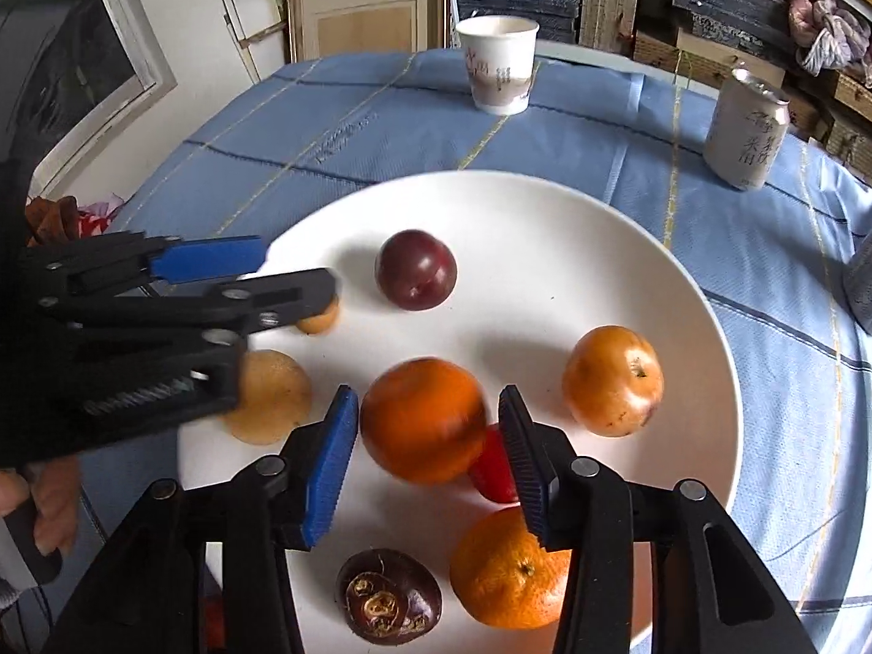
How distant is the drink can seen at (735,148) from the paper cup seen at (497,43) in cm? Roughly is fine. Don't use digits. Twenty-one centimetres.
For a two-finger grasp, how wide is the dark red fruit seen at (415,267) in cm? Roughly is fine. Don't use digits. Four centimetres.
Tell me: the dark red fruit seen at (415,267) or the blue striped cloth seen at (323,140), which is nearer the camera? The dark red fruit.
